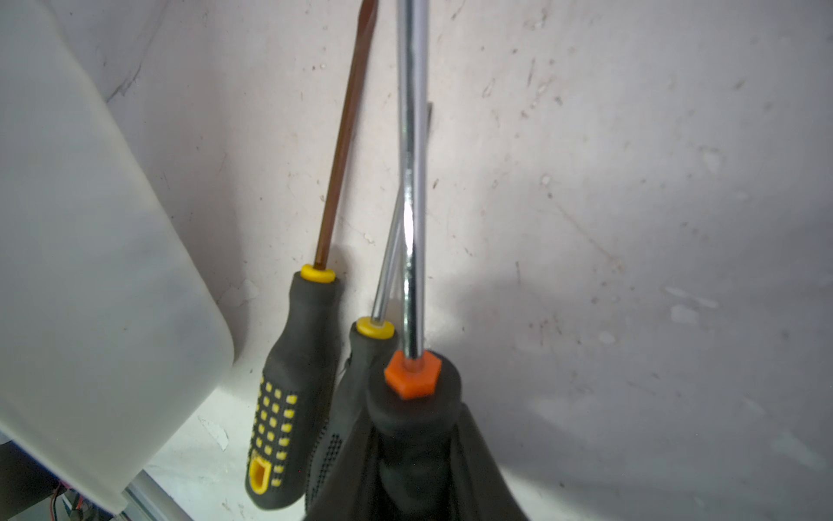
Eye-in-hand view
<question>Q: how far are the fingertips from the screwdriver at x=302, y=361?</question>
<answer>4.7 cm</answer>
